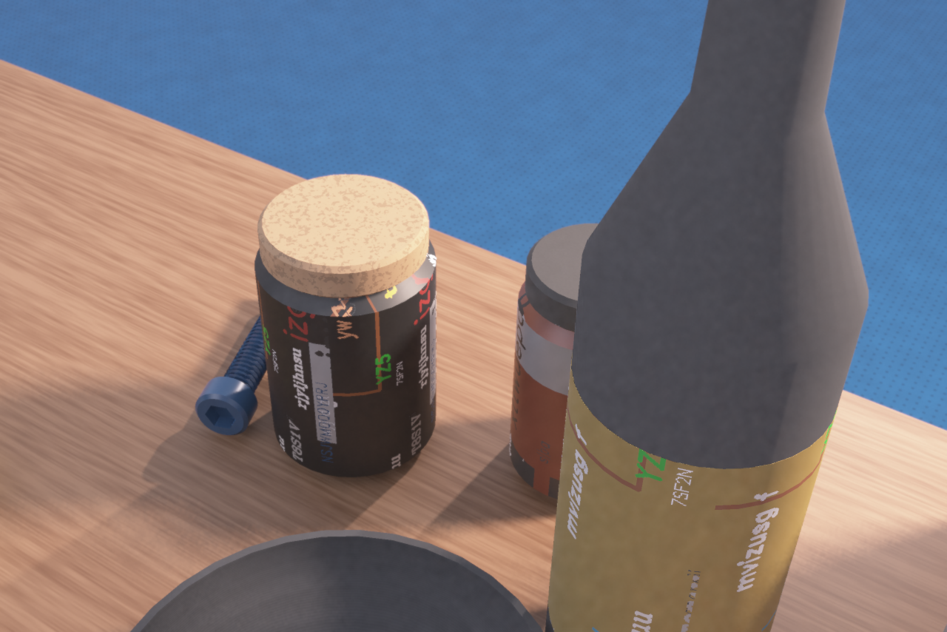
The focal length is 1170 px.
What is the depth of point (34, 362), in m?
0.56
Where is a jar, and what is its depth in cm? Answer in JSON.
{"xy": [348, 323], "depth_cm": 44.3}
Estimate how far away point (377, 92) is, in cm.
264.4
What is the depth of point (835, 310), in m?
0.29
